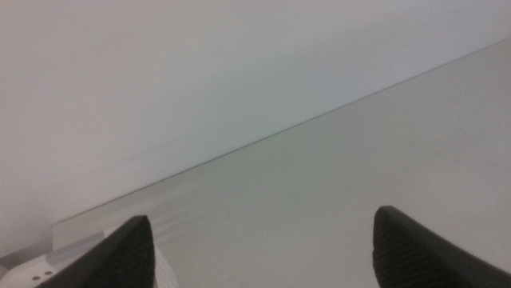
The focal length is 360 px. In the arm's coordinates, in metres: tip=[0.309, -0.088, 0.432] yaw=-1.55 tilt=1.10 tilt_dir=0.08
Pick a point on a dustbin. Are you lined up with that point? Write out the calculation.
Dustbin: pixel (36, 276)
Where the gripper would land, going straight down: below the image
Error right in the image ~ -0.312 m
Error up in the image ~ 0.121 m
Image right, in the arm's axes = (cos(yaw), sin(yaw)) = (cos(-1.55), sin(-1.55)) = (0.021, -1.000)
Image up, in the arm's axes = (-sin(yaw), cos(yaw)) = (1.000, 0.021)
Move = error right * image right + error up * image up = -0.312 * (0.021, -1.000) + 0.121 * (1.000, 0.021) = (0.114, 0.315) m
New position = tip + move = (0.309, -0.088) + (0.114, 0.315) = (0.423, 0.227) m
Length of the move = sqrt(0.114**2 + 0.315**2) = 0.335 m
Lined up (within 0.02 m)? 0.335 >= 0.02, so no
